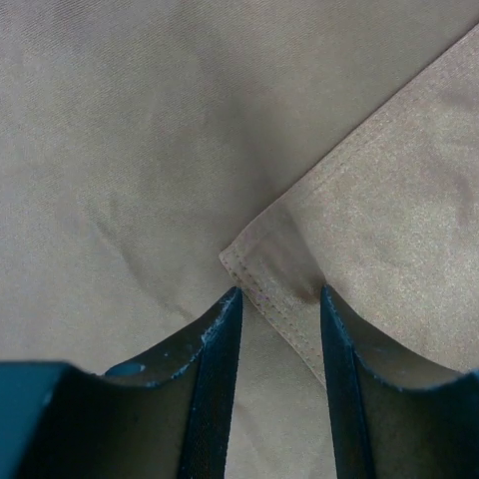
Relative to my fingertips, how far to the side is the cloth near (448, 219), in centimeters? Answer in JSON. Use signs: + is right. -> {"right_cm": 6.3}
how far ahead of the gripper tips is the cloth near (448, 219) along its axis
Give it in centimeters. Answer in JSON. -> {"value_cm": 1.8}
